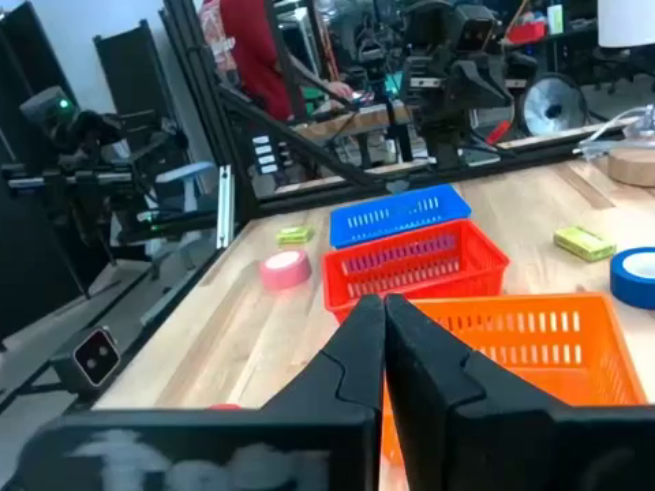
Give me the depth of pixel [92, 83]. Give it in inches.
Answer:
I'd estimate 128.4 inches.
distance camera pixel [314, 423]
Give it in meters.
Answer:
I'd estimate 0.035 meters.
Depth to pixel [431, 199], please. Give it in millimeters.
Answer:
Estimated at 552 millimeters.
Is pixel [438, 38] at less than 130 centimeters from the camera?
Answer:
yes
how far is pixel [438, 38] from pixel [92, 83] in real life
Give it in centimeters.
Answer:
Around 336.6 centimeters, point to point.
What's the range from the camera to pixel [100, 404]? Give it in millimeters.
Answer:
413 millimeters, roughly.
